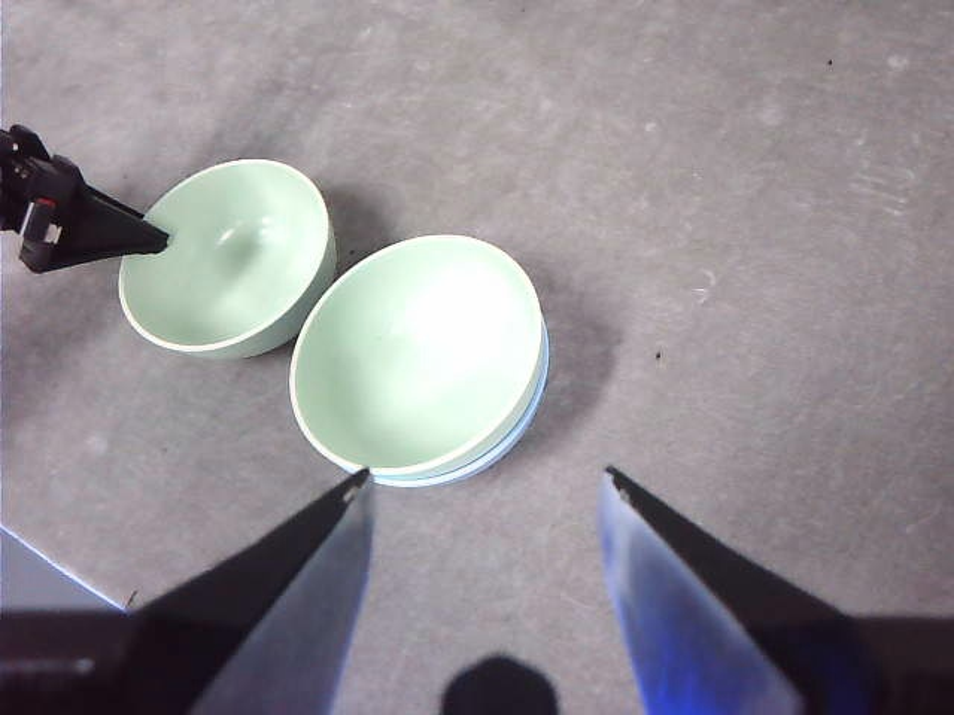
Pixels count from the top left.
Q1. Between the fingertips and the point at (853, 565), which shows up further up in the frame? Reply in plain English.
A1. In the frame, the fingertips appear further up.

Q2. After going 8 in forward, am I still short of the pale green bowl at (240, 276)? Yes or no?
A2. Yes.

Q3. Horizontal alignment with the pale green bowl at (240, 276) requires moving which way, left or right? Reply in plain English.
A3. Confirmed: left.

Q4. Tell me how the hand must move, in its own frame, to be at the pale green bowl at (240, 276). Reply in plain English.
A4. You'd move 6.7 in to the left, 1.8 in down and 13.3 in forward.

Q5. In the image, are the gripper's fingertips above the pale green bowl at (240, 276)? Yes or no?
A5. No.

